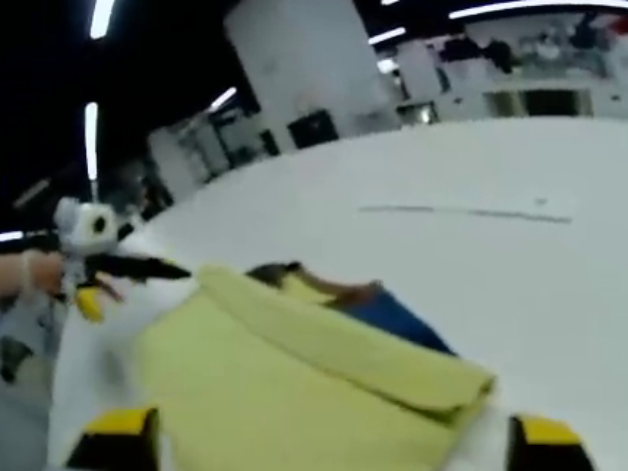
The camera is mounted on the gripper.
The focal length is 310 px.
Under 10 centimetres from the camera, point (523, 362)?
Nope.
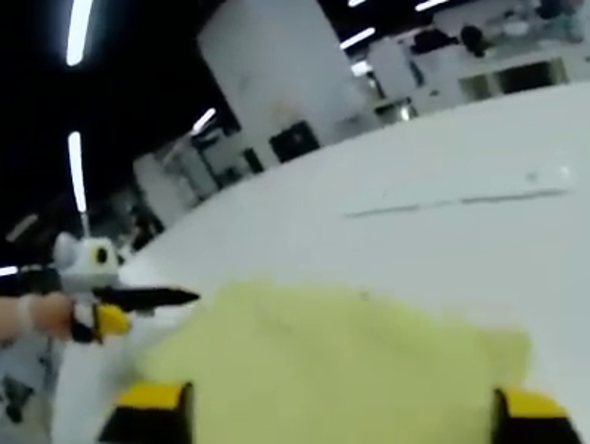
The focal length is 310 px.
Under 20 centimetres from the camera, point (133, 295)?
Nope.
